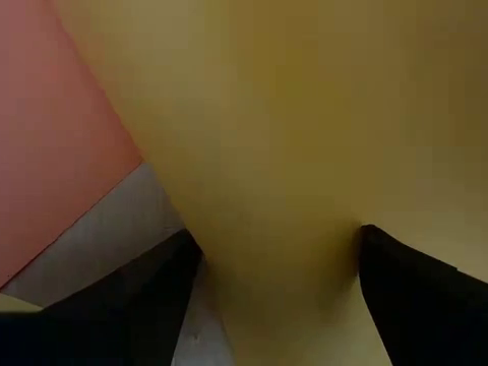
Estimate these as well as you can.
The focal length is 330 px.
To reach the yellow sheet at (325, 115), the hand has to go right.
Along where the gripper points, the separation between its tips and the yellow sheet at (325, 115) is 1.6 cm.
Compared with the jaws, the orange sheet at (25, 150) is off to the left.
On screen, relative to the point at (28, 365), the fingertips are higher.
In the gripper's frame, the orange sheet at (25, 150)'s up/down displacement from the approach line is 3.2 cm up.
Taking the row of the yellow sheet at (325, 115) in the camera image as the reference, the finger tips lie below it.
